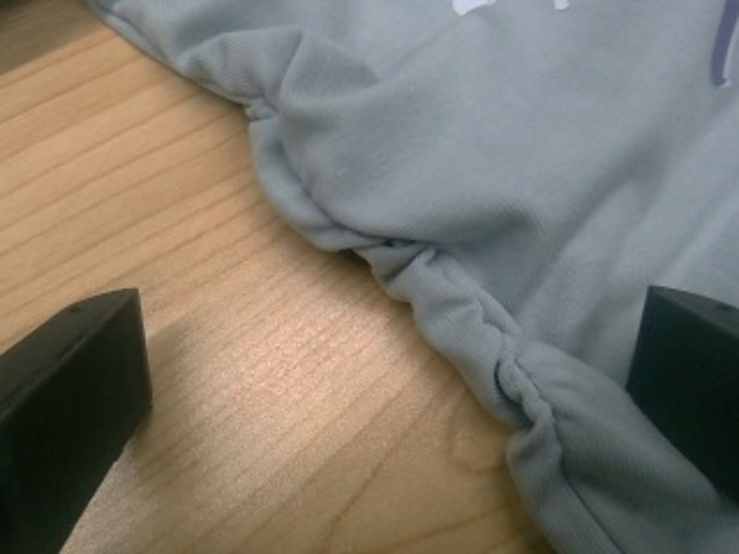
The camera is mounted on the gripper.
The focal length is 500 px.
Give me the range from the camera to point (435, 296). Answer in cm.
Maybe 9.0 cm.

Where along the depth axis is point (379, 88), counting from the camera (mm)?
97 mm.

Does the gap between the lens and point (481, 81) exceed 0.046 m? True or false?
True

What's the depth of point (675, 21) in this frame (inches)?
4.7 in.

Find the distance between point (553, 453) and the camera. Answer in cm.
I'd say 8.1 cm.

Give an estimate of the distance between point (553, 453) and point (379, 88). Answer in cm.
Straight line: 7.1 cm.

